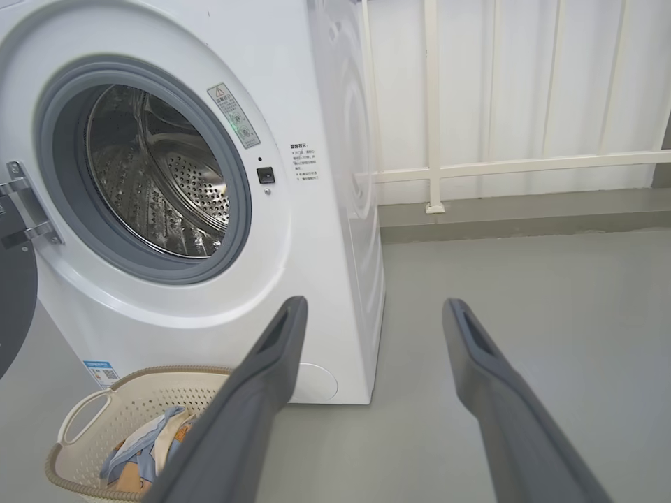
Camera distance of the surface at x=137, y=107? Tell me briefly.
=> The scene depth at the surface at x=137, y=107 is 74.0 centimeters.
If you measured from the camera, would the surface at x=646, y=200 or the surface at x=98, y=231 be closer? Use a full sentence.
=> Measured from the camera, the closer of the surface at x=646, y=200 and the surface at x=98, y=231 is the surface at x=98, y=231.
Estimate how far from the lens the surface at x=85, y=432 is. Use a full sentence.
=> Seen from the camera, the surface at x=85, y=432 lies at a depth of 56.8 centimeters.
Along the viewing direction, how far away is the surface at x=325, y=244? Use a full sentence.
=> The camera sees the surface at x=325, y=244 at a depth of 48.4 centimeters.
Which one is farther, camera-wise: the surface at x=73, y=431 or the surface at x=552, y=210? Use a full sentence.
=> Measured from the camera, the farther of the surface at x=73, y=431 and the surface at x=552, y=210 is the surface at x=552, y=210.
